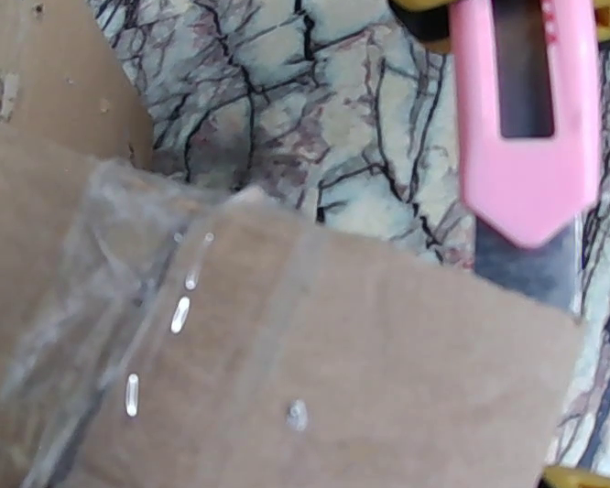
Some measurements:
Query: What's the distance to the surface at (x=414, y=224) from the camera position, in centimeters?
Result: 28.1 cm
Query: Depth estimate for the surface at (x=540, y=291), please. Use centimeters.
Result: 9.1 cm
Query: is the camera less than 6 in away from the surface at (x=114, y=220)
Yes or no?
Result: yes
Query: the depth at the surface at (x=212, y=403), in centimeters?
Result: 8.7 cm
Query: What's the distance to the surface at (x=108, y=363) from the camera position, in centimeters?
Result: 9.3 cm
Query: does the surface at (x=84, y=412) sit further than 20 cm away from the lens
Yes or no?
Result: no
